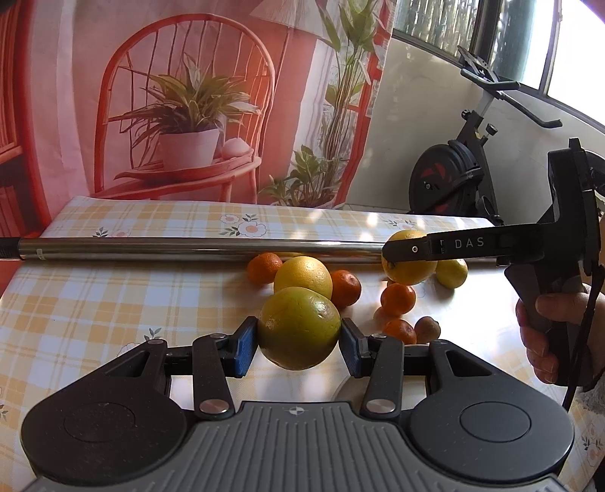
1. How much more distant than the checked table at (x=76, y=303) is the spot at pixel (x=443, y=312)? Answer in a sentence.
From the viewpoint, the spot at pixel (x=443, y=312) is farther than the checked table at (x=76, y=303) by approximately 9.0 cm.
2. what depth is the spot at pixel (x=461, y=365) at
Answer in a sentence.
The camera is separated from the spot at pixel (x=461, y=365) by 7.6 cm.
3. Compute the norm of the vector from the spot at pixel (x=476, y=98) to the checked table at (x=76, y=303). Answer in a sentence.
The Euclidean distance from the spot at pixel (x=476, y=98) to the checked table at (x=76, y=303) measures 187.9 cm.
